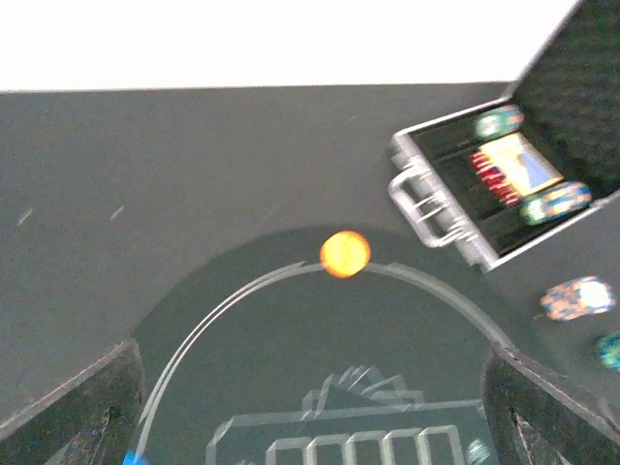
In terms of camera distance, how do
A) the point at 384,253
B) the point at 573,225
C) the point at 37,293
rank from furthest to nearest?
the point at 573,225, the point at 384,253, the point at 37,293

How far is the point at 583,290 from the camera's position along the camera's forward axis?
407 mm

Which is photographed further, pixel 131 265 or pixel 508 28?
pixel 508 28

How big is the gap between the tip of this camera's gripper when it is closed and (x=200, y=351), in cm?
28.3

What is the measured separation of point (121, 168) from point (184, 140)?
0.08 meters

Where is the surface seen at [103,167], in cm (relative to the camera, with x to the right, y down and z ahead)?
(-23.1, -7.5, 41.9)

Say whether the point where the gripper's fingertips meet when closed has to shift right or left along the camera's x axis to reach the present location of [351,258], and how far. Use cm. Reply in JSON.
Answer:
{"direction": "right", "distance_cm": 4.3}

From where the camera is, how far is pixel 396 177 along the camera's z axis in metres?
0.49

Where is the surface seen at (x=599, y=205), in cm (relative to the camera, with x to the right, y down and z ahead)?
(37.8, -3.8, 49.4)

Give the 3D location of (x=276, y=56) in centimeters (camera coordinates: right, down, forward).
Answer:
(-4.5, -23.1, 49.0)

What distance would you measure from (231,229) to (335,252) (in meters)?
0.12

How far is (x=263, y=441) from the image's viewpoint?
0.33 meters

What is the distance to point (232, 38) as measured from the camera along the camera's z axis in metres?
0.45

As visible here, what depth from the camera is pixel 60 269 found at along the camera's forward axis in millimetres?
359

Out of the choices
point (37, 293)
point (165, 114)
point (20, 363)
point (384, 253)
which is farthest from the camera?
point (165, 114)

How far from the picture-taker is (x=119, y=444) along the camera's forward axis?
83 millimetres

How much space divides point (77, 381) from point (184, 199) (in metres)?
0.37

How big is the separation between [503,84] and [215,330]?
603mm

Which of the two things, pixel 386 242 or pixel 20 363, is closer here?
pixel 20 363

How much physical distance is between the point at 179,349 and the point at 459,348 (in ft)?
0.93

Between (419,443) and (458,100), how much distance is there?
0.49m

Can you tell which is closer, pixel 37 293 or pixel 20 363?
pixel 20 363

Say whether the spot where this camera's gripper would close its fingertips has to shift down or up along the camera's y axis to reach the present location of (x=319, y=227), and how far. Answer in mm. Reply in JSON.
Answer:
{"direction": "up", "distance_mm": 42}

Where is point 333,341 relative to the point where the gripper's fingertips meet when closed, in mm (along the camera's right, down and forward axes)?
(21, 73, 282)

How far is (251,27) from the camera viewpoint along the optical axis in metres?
0.44

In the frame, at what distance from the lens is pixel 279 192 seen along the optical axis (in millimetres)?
449

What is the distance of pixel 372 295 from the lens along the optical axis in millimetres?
409
